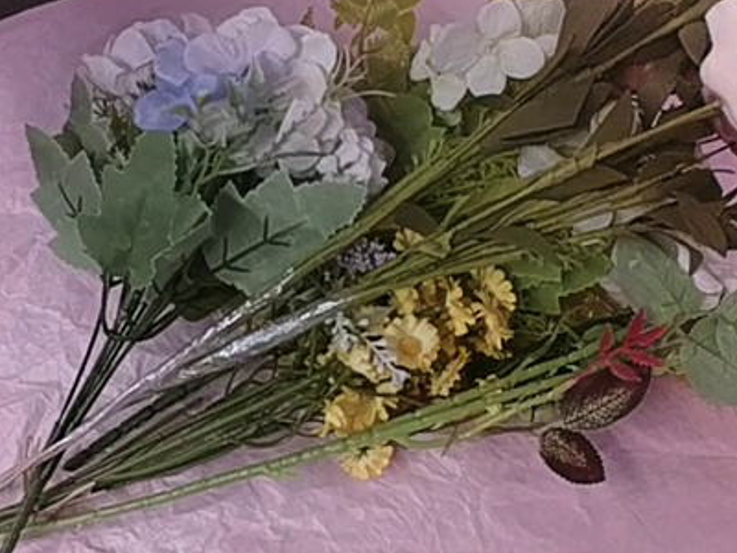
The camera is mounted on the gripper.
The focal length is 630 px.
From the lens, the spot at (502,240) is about 20.7 centimetres away.
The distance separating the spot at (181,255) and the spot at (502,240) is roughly 11.0 centimetres.
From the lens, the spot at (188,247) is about 21.0 centimetres away.
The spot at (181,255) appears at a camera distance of 21.0 centimetres.
